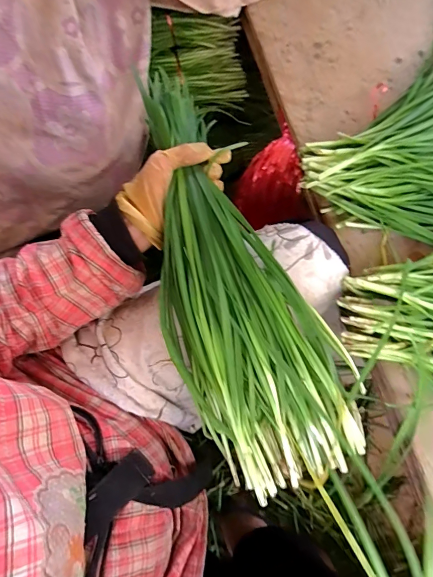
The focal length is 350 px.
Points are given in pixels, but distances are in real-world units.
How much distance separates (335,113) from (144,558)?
0.563m

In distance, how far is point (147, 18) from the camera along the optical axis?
0.514 m

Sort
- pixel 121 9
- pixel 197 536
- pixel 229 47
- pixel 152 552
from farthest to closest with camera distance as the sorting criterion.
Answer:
pixel 229 47 → pixel 121 9 → pixel 197 536 → pixel 152 552

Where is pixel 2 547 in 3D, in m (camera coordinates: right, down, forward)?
(-0.123, 0.149, 0.199)

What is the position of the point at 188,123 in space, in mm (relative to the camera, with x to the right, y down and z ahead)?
(-31, -180, 380)

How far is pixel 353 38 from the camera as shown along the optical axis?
517mm

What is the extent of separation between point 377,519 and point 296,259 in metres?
0.592

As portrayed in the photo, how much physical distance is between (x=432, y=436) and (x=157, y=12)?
2.225 feet

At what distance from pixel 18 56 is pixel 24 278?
0.368m

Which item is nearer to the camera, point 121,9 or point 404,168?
point 404,168

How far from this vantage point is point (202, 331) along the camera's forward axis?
319mm

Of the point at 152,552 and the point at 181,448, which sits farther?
the point at 181,448

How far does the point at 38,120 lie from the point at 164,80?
0.281 meters

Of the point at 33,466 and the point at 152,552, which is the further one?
the point at 152,552

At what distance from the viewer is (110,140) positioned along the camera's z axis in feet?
1.958

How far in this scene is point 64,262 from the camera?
13.42 inches

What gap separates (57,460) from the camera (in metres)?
0.274

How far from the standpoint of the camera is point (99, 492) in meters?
0.308

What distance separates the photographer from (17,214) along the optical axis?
685 millimetres

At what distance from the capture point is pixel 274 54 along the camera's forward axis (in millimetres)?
514

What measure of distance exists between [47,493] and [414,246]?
436 mm

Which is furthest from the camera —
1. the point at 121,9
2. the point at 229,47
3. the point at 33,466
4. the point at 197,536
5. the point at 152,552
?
the point at 229,47

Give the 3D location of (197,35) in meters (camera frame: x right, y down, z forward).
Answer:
(-0.032, -0.427, 0.586)
